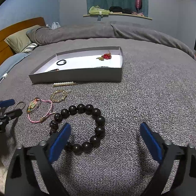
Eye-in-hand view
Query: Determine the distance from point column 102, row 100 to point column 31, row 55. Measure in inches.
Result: 34.7 in.
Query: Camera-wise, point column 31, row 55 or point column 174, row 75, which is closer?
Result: Point column 174, row 75.
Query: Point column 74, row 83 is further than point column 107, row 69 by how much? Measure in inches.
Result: 1.3 in.
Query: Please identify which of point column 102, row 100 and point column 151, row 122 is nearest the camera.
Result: Point column 151, row 122.
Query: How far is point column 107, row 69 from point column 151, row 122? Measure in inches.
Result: 5.3 in.
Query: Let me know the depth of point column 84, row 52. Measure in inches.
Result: 13.9 in.
